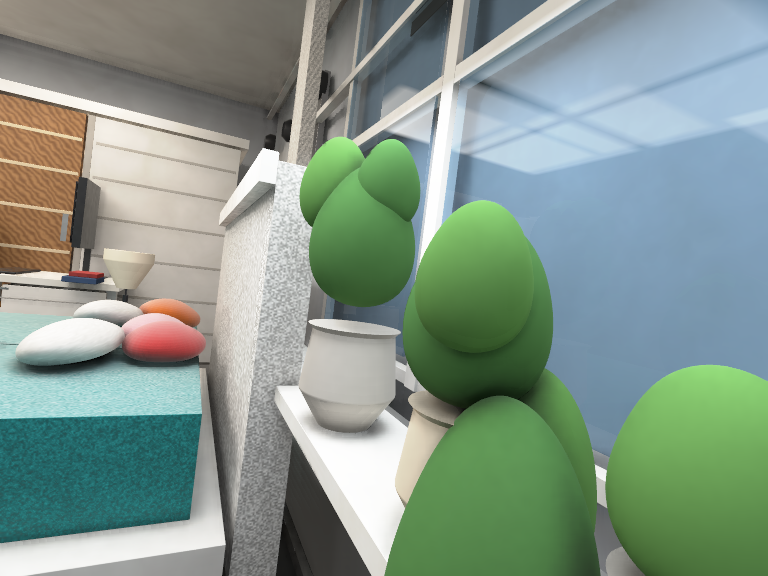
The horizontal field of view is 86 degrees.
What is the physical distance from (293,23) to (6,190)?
2.375 m

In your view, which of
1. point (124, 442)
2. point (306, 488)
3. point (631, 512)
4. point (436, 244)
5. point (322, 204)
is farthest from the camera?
point (306, 488)

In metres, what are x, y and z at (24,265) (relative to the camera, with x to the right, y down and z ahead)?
(-2.650, -0.166, 3.020)

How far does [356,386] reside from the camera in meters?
0.750

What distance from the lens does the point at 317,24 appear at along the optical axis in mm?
1941

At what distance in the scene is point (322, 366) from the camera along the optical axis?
0.763 meters

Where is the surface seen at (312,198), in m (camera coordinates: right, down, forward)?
(-0.141, -0.176, 0.805)

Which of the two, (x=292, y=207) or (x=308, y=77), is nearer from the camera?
(x=292, y=207)

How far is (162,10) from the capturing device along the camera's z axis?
284.7cm

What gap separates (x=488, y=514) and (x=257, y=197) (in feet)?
3.646

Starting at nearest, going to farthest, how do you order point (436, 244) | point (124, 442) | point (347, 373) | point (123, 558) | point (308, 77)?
point (436, 244) < point (347, 373) < point (123, 558) < point (124, 442) < point (308, 77)

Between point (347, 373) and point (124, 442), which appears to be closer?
point (347, 373)

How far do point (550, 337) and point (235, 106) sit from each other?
465.1 centimetres

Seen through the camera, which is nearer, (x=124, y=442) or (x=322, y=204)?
(x=322, y=204)

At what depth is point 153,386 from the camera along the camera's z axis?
4.002 ft

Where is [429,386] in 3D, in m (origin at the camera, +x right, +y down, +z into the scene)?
(0.052, 0.113, 0.469)

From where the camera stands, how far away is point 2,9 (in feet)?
10.157

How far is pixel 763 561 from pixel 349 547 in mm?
1073

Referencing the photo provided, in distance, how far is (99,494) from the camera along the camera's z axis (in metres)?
0.974

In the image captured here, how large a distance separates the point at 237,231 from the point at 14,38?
3.610m

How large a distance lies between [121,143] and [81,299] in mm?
1337

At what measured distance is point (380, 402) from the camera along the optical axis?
30.42 inches

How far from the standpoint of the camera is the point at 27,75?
3.575m
